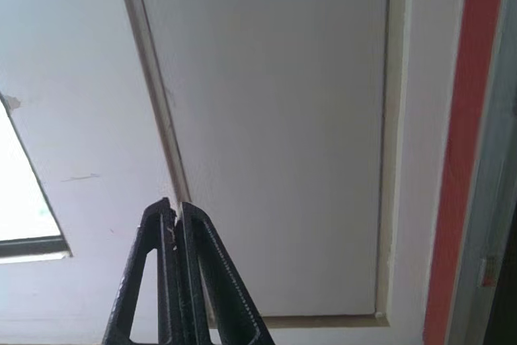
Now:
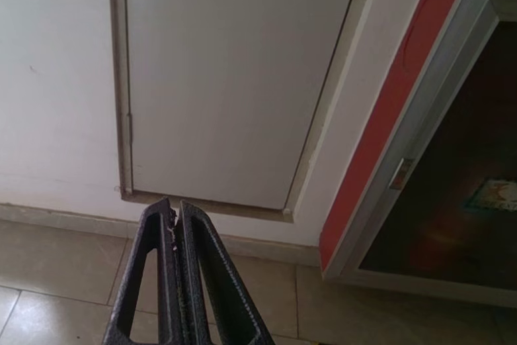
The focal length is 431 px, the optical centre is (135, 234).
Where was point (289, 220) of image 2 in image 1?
[385, 324]
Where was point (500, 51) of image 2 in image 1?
out of view
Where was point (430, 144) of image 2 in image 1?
[510, 239]
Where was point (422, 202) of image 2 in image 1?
out of view
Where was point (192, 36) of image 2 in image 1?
[245, 180]
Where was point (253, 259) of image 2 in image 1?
out of view
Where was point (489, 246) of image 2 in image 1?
out of view
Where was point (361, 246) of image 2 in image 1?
out of view
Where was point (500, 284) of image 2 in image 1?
out of view
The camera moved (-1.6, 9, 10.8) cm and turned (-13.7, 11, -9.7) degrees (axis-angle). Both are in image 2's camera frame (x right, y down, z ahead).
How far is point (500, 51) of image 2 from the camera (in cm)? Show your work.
Match in image 1: out of view, so can't triangulate
Depth by eye ≈ 74.5 cm
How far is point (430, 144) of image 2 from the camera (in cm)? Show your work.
Match in image 1: (510, 239)
Lens distortion: too large to triangulate
Depth by eye ≈ 89.2 cm
